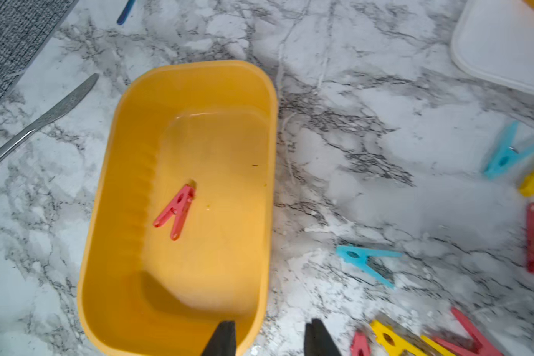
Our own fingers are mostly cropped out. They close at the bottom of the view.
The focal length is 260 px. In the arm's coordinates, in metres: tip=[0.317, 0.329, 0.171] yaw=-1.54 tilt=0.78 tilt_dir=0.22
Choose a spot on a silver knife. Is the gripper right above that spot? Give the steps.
Silver knife: pixel (29, 131)
Going straight down, the gripper lands at: (301, 301)
Offset right in the image: about -0.370 m
Offset up in the image: about 0.198 m
Image right, in the arm's axes = (cos(yaw), sin(yaw)) = (cos(-1.54), sin(-1.54)) = (0.031, -1.000)
Image up, in the arm's axes = (-sin(yaw), cos(yaw)) = (1.000, 0.031)
Move = offset right * image right + offset up * image up = -0.370 * (0.031, -1.000) + 0.198 * (1.000, 0.031) = (0.187, 0.376) m
Target = tip + move = (0.317, 0.329) + (0.187, 0.376) = (0.504, 0.705) m
Length of the move = sqrt(0.187^2 + 0.376^2) = 0.420 m
Lined up (within 0.02 m)? 0.420 >= 0.02, so no
